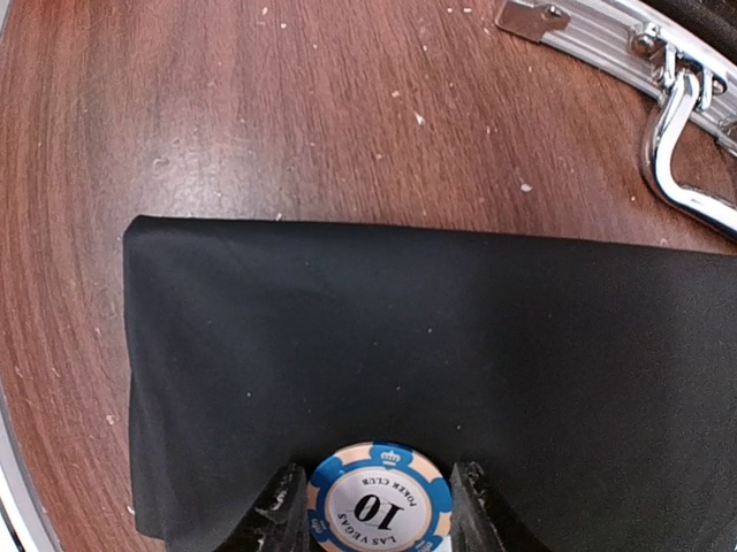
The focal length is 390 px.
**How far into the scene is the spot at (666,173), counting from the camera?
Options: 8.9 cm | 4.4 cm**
8.9 cm

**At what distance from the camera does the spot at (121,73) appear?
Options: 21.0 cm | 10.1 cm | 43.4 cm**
10.1 cm

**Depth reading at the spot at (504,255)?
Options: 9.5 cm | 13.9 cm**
9.5 cm

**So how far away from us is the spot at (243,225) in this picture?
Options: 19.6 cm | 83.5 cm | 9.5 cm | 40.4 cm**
9.5 cm

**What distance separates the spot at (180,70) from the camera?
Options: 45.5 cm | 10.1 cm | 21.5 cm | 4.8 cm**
10.1 cm

